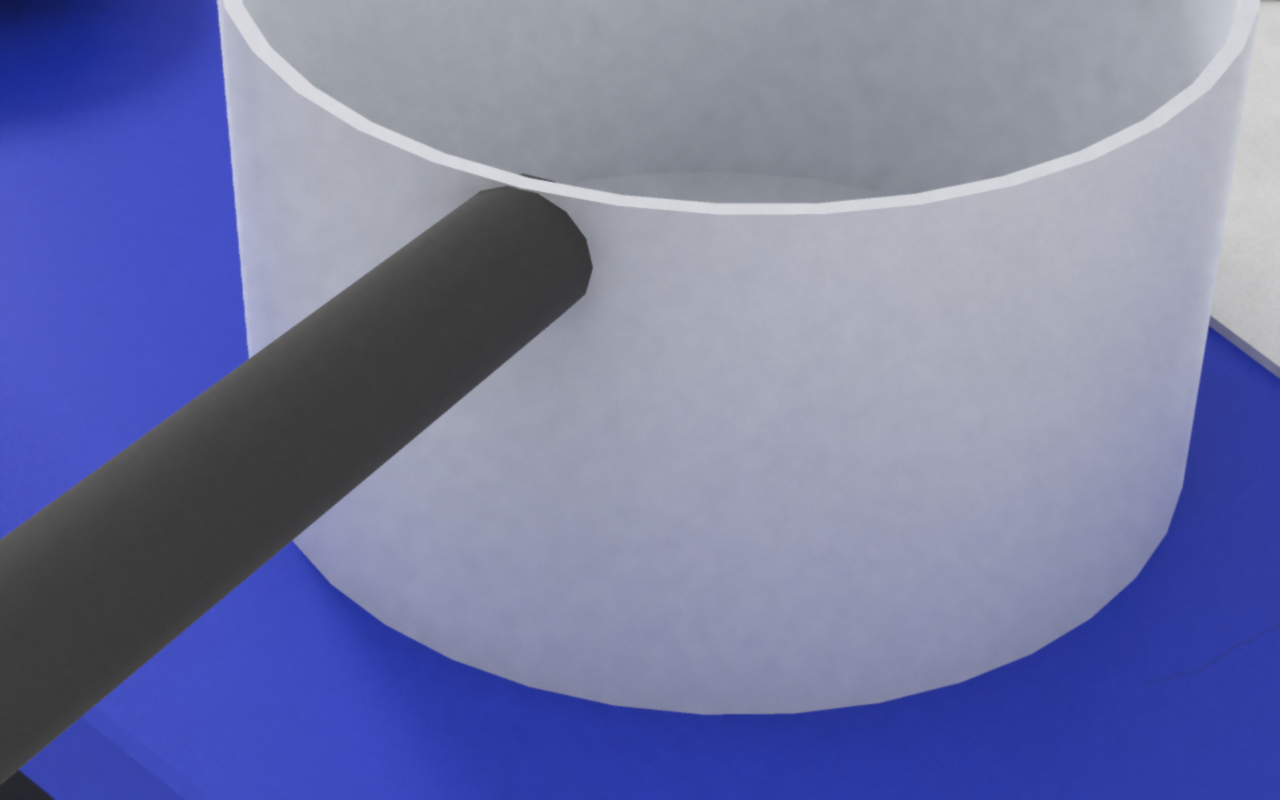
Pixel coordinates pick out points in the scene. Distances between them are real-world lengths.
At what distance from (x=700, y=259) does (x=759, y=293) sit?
0.010m

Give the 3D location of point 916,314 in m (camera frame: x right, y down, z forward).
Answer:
(0.041, -0.013, 0.525)

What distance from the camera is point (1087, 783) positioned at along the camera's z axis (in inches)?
21.80

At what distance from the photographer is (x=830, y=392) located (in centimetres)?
53.0

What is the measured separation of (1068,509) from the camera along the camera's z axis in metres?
0.567

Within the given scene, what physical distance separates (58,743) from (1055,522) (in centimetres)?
16.5

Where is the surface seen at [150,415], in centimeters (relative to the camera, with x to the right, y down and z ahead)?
(-8.7, 0.3, 63.2)

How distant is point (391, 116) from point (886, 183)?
10.0cm

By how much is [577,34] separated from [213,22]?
110 mm

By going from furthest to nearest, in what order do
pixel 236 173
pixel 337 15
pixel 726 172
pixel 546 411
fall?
pixel 726 172 > pixel 337 15 > pixel 236 173 > pixel 546 411

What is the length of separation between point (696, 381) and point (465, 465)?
4.4 centimetres

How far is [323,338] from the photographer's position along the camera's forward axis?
1.513ft

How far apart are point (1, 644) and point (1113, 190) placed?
8.33 inches

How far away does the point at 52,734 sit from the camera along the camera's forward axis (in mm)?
393

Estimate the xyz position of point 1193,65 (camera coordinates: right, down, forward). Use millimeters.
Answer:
(95, -57, 609)

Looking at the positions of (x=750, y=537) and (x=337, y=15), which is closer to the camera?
(x=750, y=537)

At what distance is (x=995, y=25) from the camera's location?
0.659 metres

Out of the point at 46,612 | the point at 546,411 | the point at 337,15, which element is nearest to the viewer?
the point at 46,612

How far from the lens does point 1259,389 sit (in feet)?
2.115

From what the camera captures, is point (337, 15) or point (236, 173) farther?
point (337, 15)

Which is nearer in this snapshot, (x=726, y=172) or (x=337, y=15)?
(x=337, y=15)

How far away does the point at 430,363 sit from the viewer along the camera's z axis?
0.472 meters

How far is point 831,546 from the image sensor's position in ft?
1.797
